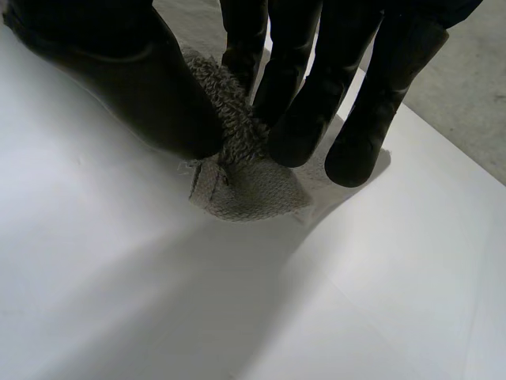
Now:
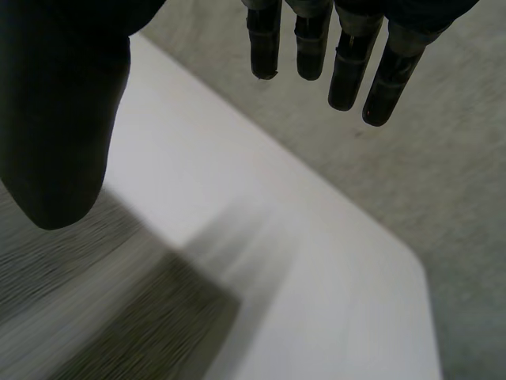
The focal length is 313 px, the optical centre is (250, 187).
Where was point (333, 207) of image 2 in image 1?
[462, 167]
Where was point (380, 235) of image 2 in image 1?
out of view
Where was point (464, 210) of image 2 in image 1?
out of view
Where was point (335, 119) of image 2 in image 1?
[473, 83]
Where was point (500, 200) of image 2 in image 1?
out of view
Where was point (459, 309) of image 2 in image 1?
out of view
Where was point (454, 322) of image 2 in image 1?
out of view
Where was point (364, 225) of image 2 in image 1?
[494, 188]
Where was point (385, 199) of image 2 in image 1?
out of view
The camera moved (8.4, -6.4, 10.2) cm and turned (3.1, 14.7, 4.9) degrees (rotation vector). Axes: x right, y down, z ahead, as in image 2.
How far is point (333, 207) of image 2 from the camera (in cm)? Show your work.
In image 1: (462, 167)
Lens distortion: small
Corrected for the turn = (462, 167) rotated by (-3.1, -14.7, -4.9) degrees = (359, 173)
Parallax in y = 173 − 207 = -34 px
Pixels from centre = 173 − 187 = -14 px
Depth = (focal length × move down − pixels from centre × move ahead) ÷ parallax = (313 × (-6.4) − (-14) × 10.2) ÷ (-34) = (-2003.2 − (-142.8)) ÷ (-34) = -1860.4 ÷ (-34) = 54.7 cm
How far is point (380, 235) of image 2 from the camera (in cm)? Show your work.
In image 1: out of view, so can't triangulate
Estimated depth ≈ 55.8 cm
